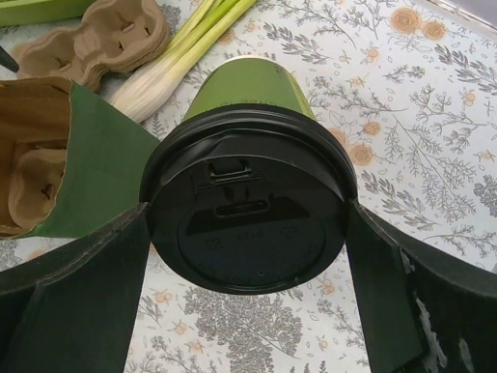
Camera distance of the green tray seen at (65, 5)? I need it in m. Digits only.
0.524
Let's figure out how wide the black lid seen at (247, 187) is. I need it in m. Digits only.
0.082
